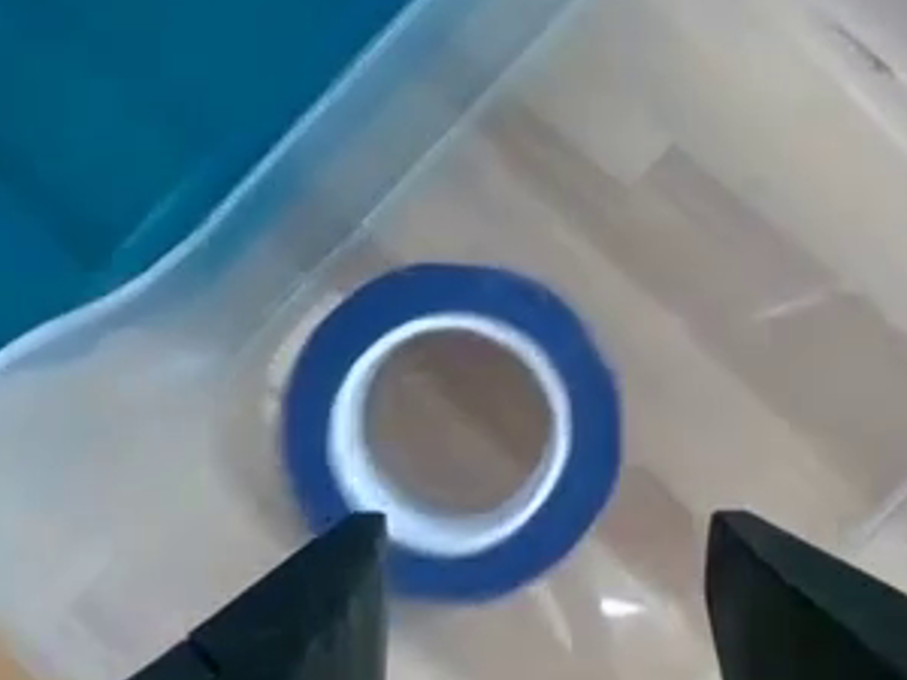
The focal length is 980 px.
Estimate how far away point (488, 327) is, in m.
0.174
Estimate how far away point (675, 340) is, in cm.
20.3
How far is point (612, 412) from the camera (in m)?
0.174
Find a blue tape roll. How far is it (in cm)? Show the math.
Location: (467, 557)
Edge pixels: (319, 324), (587, 525)
Apparent size = sqrt((587 - 319)^2 + (525 - 324)^2) = 335 px
Physical size ≈ 6.1 cm
Distance = focal length * physical size / apparent size = 980 * 6.1 / 335 = 17.8 cm
